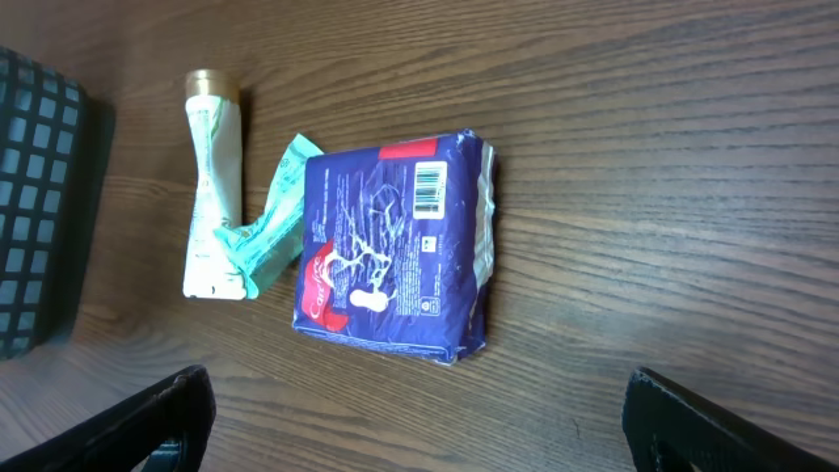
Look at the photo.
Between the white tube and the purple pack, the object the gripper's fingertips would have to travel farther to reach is the white tube.
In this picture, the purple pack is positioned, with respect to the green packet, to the right.
